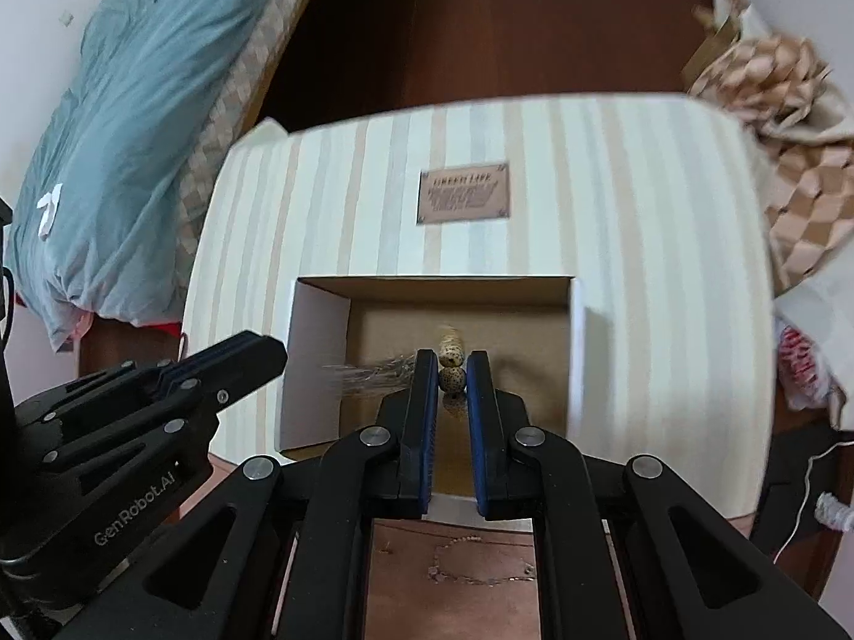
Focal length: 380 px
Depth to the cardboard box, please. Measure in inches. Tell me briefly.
9.9 in, roughly.
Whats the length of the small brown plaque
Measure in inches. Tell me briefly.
Around 2.9 in, longest side.
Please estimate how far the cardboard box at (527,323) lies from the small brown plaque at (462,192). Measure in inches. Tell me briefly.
Estimated: 4.6 in.
